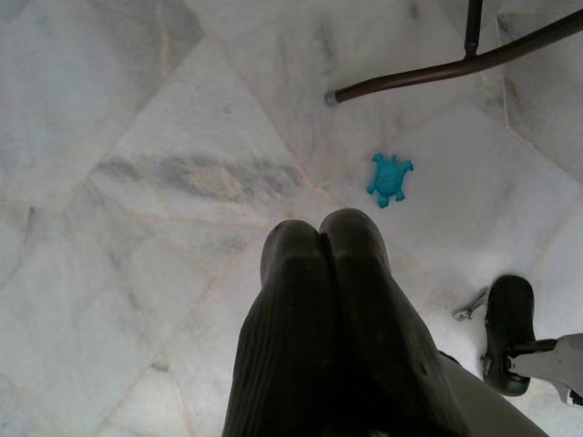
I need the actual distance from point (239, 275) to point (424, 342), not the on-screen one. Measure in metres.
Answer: 0.618 metres
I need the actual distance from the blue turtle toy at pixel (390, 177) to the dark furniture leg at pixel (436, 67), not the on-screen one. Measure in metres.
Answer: 0.188 metres
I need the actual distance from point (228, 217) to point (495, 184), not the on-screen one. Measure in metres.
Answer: 0.472 metres
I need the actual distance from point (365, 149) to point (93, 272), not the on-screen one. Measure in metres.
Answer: 0.550 metres
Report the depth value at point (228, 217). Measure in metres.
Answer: 0.674 metres
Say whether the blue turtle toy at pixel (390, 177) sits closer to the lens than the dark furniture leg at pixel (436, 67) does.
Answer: no
